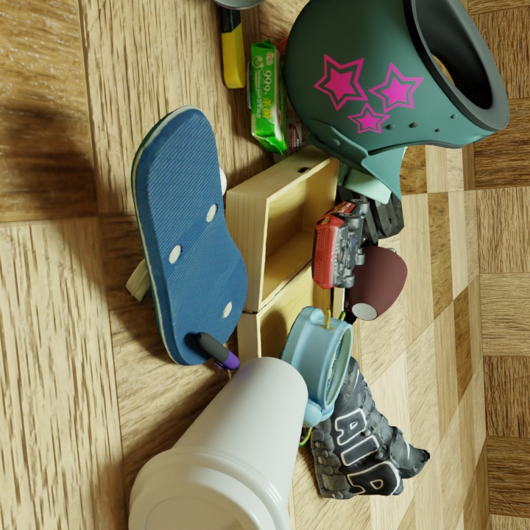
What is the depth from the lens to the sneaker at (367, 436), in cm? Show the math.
Edges: (349, 360), (428, 459)
Actual size across the view ≈ 16.9 cm
Size in the image = √((428 - 349)² + (459 - 360)²) = 127 px
Focal length ≈ 680 px
Depth = focal length · actual size / size in the image = 680 · 16.9 / 127 = 90.5 cm
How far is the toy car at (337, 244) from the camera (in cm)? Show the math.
Edges: (343, 201), (334, 288)
Actual size across the view ≈ 10.3 cm
Size in the image = √((343 - 334)² + (288 - 201)²) = 87 px
Depth = focal length · actual size / size in the image = 680 · 10.3 / 87 = 80.5 cm
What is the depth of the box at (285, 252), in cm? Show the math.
Edges: (279, 162), (279, 356)
Actual size across the view ≈ 22.8 cm
Size in the image = 356 - 162 = 194 px
Depth = focal length · actual size / size in the image = 680 · 22.8 / 194 = 79.9 cm
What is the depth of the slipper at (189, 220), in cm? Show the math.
Edges: (153, 127), (208, 359)
Actual size across the view ≈ 19.7 cm
Size in the image = √((208 - 153)² + (359 - 127)²) = 238 px
Depth = focal length · actual size / size in the image = 680 · 19.7 / 238 = 56.3 cm
